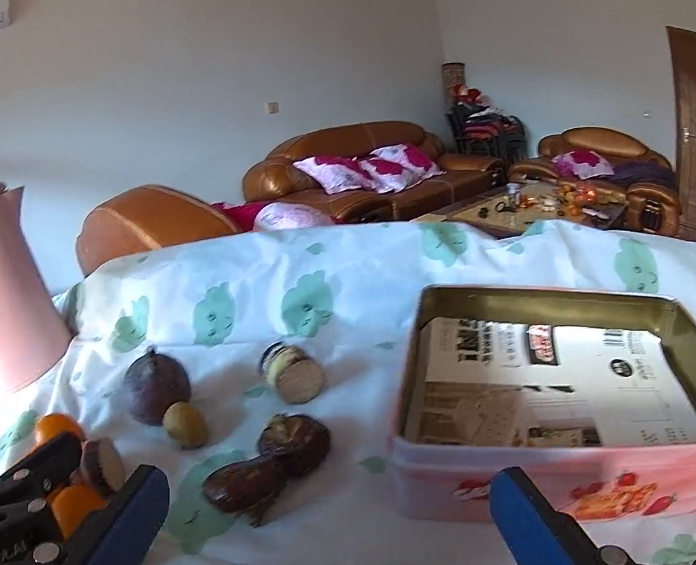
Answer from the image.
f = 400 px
ok so the spot at (245, 349) and the spot at (227, 69), which one is further away from the camera in this shot
a. the spot at (227, 69)
b. the spot at (245, 349)
a. the spot at (227, 69)

Verify: the spot at (463, 516) has smaller depth from the camera than the spot at (370, 149).
a. No
b. Yes
b. Yes

Is the spot at (591, 450) less than 210 mm away from where the picture was taken?
a. Yes
b. No
a. Yes

From the camera, how far is the spot at (120, 229)?
a. 2221 mm
b. 1214 mm
b. 1214 mm

From this vantage point, how far off is the spot at (597, 305)?
a. 243 mm
b. 173 mm
a. 243 mm

Calculate the distance from the spot at (370, 149) to the spot at (463, 516).
a. 1564 mm
b. 393 mm
c. 3121 mm
d. 784 mm
c. 3121 mm

What is the distance between the spot at (227, 69) and the spot at (597, 305), measured point to point?
a. 365 mm
b. 2817 mm
c. 1425 mm
d. 721 mm
b. 2817 mm

